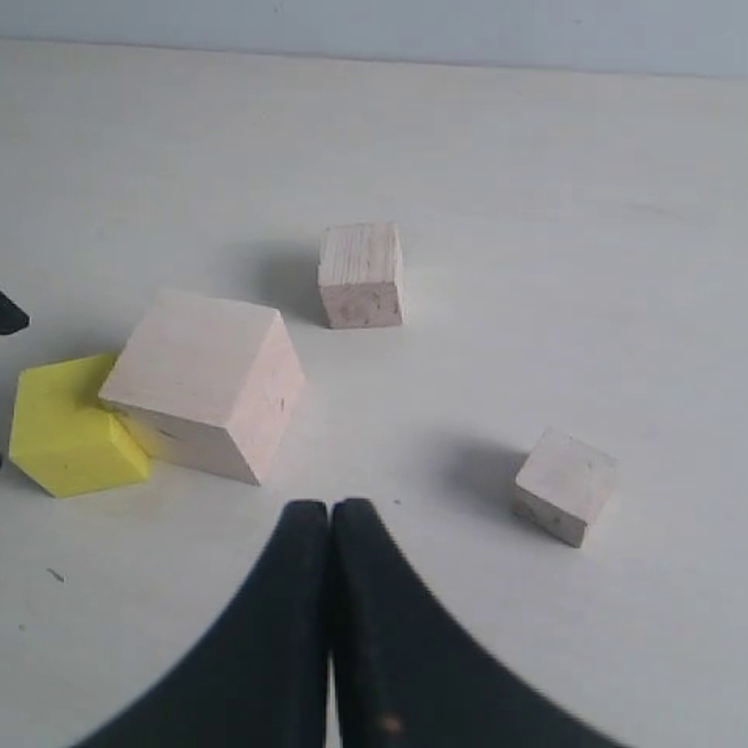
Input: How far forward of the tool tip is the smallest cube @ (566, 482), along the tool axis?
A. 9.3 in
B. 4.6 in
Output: A. 9.3 in
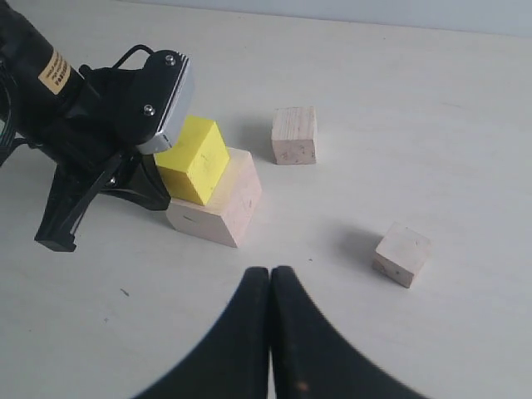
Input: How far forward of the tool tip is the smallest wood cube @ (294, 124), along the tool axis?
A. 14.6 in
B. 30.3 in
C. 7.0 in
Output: A. 14.6 in
